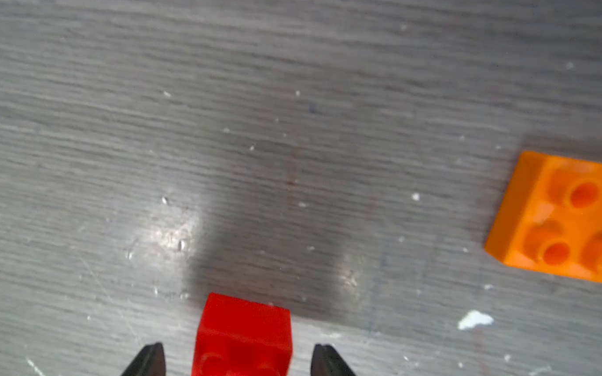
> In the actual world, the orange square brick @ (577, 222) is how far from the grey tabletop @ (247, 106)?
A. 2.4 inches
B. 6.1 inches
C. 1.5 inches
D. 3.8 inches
D.
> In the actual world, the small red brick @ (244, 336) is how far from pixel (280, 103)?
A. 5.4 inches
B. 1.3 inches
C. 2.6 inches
C.
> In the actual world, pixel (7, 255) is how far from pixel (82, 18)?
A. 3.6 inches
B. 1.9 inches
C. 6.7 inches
A.
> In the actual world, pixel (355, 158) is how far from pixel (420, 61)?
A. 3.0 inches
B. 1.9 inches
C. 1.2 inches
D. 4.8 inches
C.
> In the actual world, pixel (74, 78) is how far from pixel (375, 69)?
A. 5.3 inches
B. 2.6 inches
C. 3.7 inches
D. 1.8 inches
C.
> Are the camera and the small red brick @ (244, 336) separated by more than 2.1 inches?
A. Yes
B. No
A.
